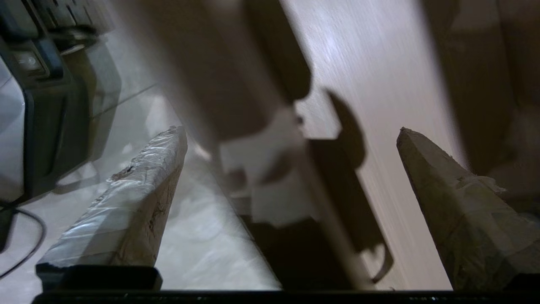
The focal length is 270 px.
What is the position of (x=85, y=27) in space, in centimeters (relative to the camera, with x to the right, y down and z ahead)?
(-28.5, -19.3, 41.5)

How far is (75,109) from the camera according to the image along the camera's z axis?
1.231ft

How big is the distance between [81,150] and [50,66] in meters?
0.171

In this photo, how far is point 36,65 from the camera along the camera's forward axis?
0.978 feet

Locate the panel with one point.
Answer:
(335, 243)

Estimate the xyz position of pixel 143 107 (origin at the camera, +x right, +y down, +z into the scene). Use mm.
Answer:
(-247, -88, 526)

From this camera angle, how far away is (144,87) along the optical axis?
0.520 meters

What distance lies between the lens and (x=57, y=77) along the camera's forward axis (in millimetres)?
322

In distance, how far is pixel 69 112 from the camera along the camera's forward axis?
351mm

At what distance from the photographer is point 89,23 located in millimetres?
425

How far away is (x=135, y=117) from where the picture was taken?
53.1 centimetres

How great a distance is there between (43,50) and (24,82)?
5.2 cm

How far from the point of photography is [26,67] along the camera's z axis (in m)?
0.288
